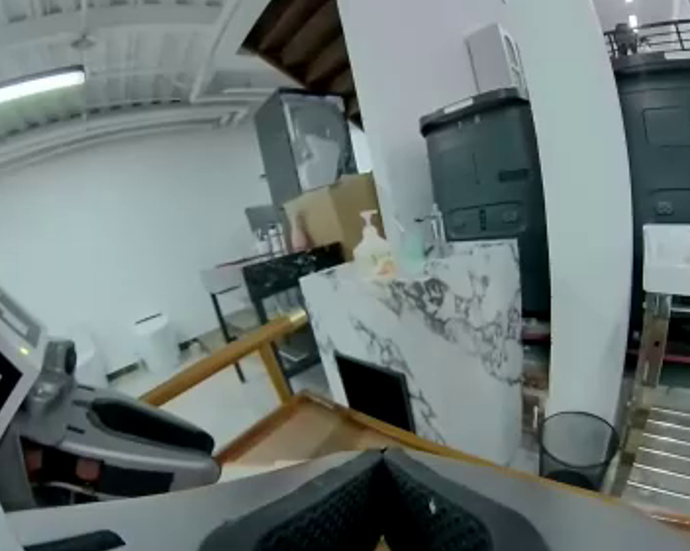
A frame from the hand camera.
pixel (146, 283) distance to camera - 298.4 cm
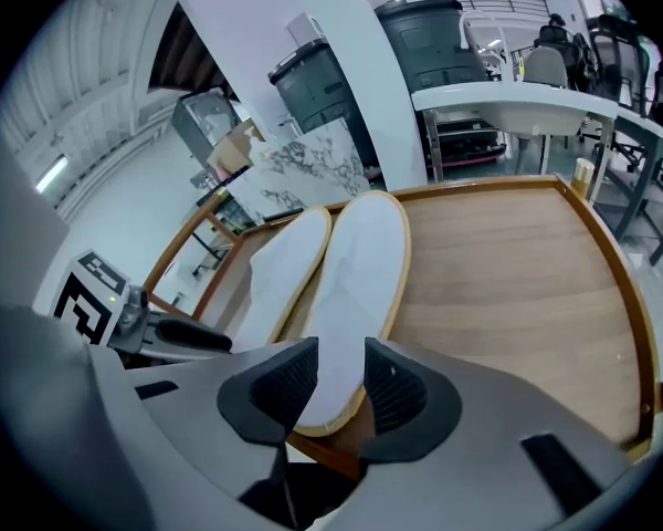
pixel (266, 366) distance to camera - 6.6 cm
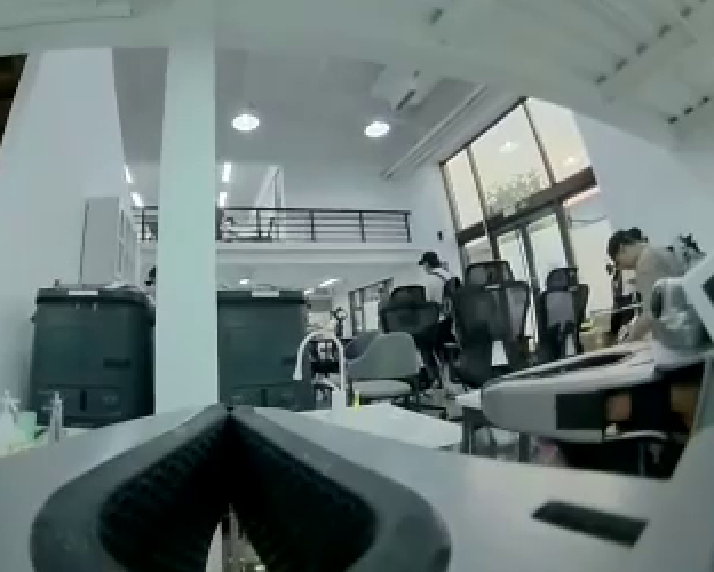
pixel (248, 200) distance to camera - 661.0 cm
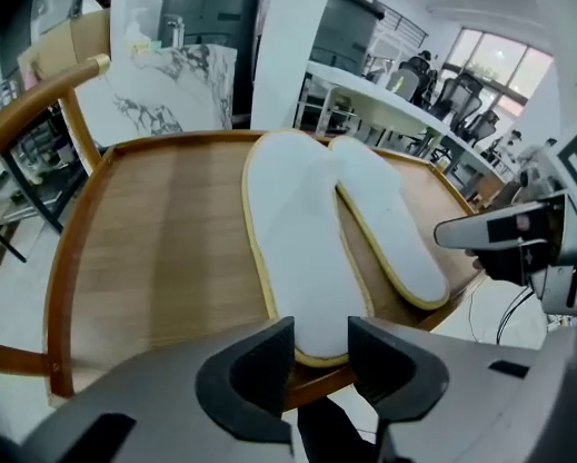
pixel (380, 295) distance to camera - 13.4 cm
